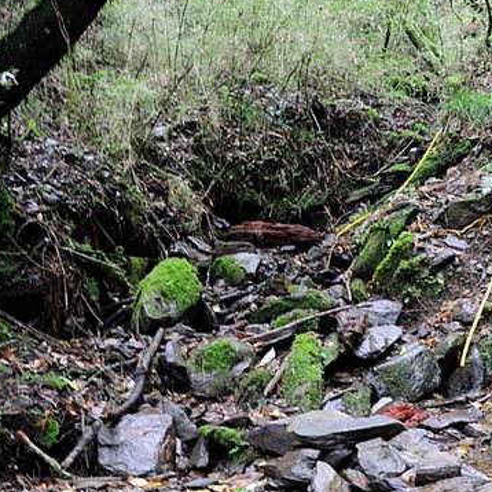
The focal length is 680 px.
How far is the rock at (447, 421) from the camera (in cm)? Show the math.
Endpoints: (421, 426), (480, 412)
Real size ≈ 40.0 cm
Size in the image = √((480 − 421)² + (426 − 412)²) = 61 px
Distance from the camera = focal length × real size ÷ size in the image = 680 × 40.0 ÷ 61 = 445.9 cm
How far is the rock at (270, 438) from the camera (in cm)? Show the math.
Endpoints: (253, 448), (291, 432)
Real size ≈ 25.0 cm
Size in the image = √((291 − 253)² + (448 − 432)²) = 41 px
Distance from the camera = focal length × real size ÷ size in the image = 680 × 25.0 ÷ 41 = 414.6 cm
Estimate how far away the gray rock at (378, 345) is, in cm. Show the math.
Endpoints: (357, 358), (394, 325)
Real size ≈ 40.0 cm
Size in the image = √((394 − 357)² + (358 − 325)²) = 50 px
Distance from the camera = focal length × real size ÷ size in the image = 680 × 40.0 ÷ 50 = 544.0 cm
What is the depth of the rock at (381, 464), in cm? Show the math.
Endpoints: (381, 438), (381, 491)
Real size ≈ 28.2 cm
Size in the image = 491 − 438 = 53 px
Distance from the camera = focal length × real size ÷ size in the image = 680 × 28.2 ÷ 53 = 361.8 cm
